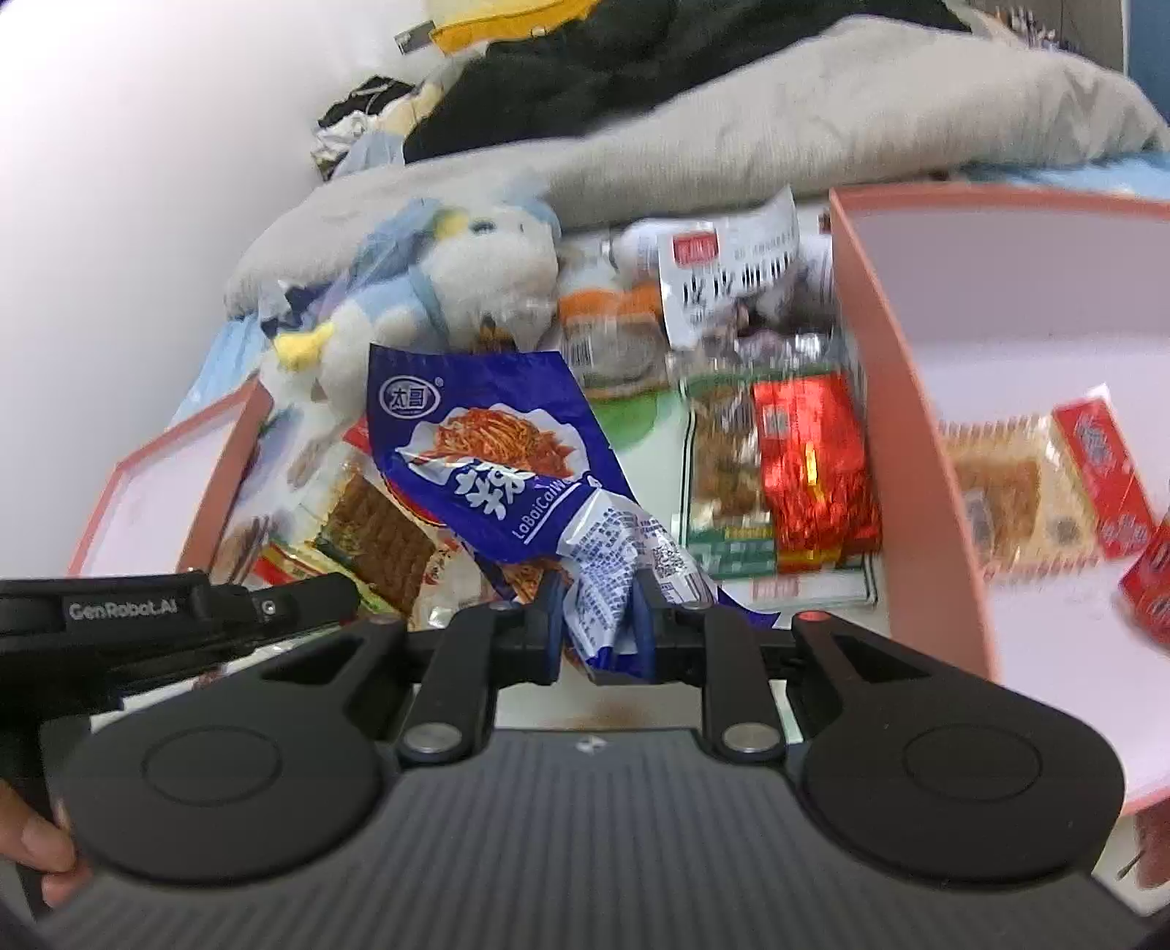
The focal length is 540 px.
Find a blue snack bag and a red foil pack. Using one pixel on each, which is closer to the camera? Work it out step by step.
Blue snack bag: at (497, 443), depth ≈ 15.5 cm
Red foil pack: at (814, 473), depth ≈ 26.2 cm
Comparison: 15.5 < 26.2
Closer to the camera: blue snack bag
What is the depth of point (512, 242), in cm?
40.7
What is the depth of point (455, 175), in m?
0.616
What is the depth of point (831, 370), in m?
0.291
